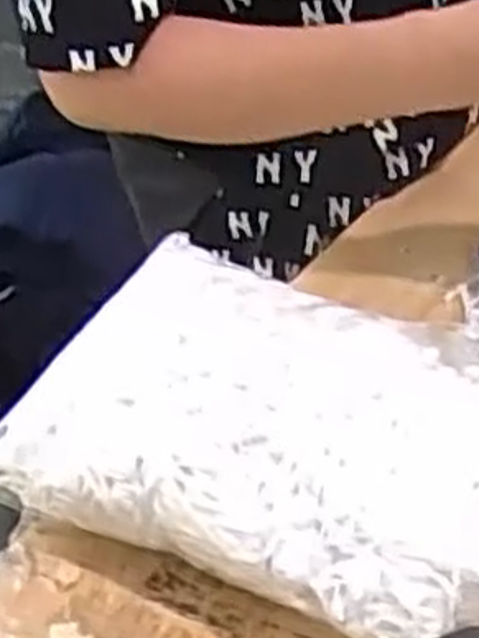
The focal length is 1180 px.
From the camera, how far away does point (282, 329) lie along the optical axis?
52.0 cm

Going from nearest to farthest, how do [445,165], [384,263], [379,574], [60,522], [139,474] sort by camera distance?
[379,574]
[139,474]
[60,522]
[384,263]
[445,165]

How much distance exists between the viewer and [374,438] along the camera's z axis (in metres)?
0.47

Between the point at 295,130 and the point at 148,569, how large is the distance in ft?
0.86

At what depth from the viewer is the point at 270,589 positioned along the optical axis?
47.0 centimetres

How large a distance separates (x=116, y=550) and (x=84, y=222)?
130.4 centimetres

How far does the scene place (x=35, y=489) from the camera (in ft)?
1.73

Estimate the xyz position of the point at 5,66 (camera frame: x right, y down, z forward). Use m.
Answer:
(-0.432, -0.468, 2.199)

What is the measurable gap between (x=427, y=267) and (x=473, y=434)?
231 millimetres

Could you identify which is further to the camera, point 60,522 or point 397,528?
point 60,522

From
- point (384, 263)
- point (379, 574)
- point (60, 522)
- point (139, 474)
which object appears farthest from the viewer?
point (384, 263)

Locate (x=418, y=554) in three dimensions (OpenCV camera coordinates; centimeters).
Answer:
(6.9, 9.1, 44.9)

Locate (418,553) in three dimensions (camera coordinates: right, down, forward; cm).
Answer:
(6.9, 9.0, 44.9)

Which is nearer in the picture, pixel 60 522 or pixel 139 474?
pixel 139 474

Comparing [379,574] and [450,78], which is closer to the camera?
[379,574]

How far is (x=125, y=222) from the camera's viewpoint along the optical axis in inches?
69.94

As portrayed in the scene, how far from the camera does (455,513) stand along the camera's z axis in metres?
0.46

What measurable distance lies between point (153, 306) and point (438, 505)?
170 mm

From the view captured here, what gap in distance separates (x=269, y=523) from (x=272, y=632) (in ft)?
0.18

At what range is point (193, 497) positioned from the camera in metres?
0.48

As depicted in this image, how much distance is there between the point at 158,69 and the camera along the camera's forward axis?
0.63 m

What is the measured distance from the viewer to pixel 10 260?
1.81m

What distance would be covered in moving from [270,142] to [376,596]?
296mm
